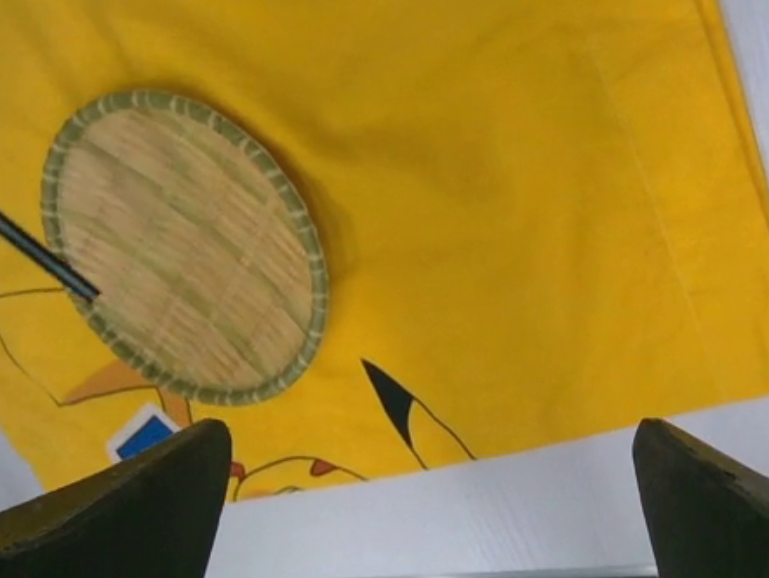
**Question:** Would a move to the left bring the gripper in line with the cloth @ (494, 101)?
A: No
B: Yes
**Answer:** A

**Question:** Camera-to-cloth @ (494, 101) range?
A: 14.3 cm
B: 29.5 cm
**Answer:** B

